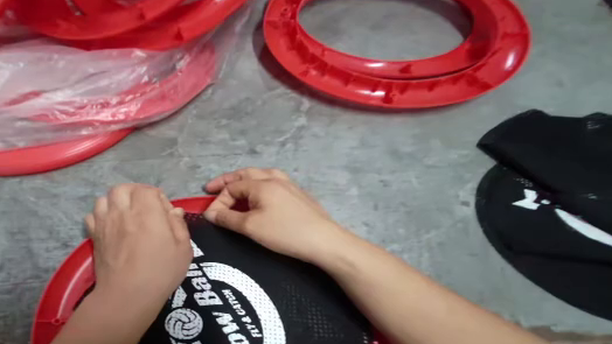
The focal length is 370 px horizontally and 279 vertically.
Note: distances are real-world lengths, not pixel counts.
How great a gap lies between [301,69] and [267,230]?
0.276 m

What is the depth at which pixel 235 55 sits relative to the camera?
0.484 m

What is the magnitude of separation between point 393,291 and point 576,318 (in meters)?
0.203

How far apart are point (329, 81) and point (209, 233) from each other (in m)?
0.274

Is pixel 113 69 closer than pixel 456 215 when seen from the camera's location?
Yes

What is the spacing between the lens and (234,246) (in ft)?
1.028

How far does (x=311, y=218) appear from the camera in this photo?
0.281 m

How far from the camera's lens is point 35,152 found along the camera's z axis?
32.1cm

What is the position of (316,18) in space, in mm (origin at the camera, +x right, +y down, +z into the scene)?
(4, -266, 558)

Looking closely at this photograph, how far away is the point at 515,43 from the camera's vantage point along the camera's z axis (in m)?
0.533

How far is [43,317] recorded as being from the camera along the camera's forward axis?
239 mm

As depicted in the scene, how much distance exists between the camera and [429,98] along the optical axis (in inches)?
19.00

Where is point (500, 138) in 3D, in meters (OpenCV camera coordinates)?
(0.194, -0.041, 0.482)

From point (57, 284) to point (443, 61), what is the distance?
0.540m

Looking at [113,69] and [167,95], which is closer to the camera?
[113,69]

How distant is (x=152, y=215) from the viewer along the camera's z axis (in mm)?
253

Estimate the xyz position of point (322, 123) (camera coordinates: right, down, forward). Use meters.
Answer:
(0.013, -0.069, 0.448)

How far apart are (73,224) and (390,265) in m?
0.278

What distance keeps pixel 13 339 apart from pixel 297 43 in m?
0.498

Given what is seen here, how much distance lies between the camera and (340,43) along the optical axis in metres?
0.536
